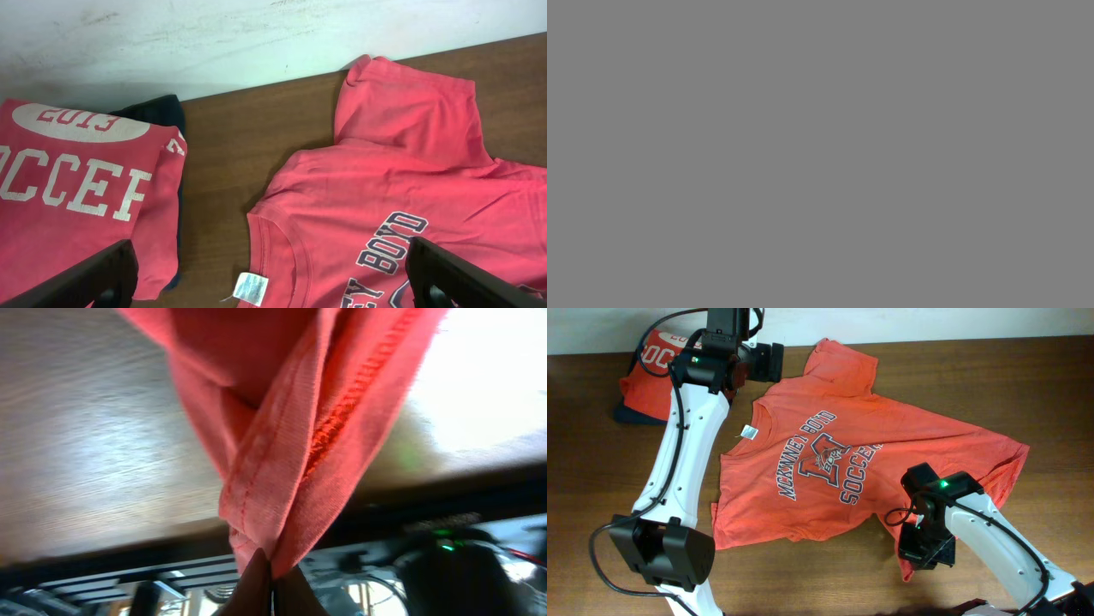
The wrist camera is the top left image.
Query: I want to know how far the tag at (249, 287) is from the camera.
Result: approximately 13.4 in
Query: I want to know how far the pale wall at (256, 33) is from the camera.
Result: approximately 13.2 in
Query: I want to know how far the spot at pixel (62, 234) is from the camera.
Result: approximately 10.1 in
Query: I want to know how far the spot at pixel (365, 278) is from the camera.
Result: approximately 13.2 in
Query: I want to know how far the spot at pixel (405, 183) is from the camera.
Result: approximately 14.4 in
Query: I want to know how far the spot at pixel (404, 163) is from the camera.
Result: approximately 14.7 in
